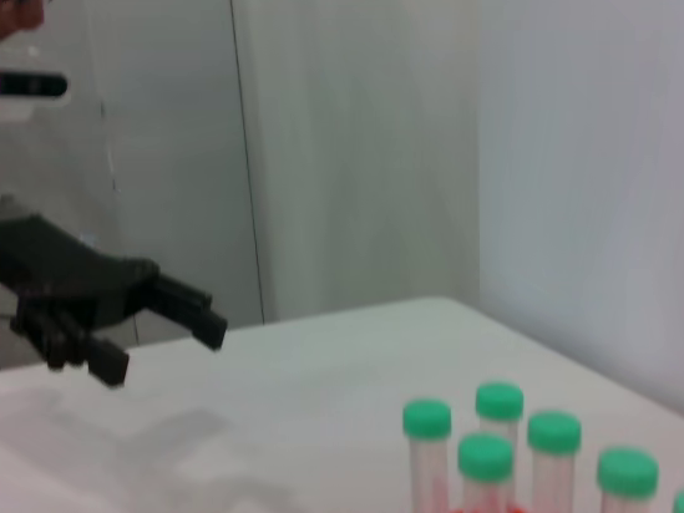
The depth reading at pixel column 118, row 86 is 157 centimeters.
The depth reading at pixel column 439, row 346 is 77 centimeters.
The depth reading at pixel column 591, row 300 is 69 centimeters.
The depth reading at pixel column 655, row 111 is 57 centimeters.
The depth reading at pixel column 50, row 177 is 156 centimeters.
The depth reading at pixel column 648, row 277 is 62 centimeters.
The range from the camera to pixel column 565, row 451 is 31 centimeters.
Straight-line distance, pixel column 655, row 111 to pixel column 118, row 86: 125 centimeters.
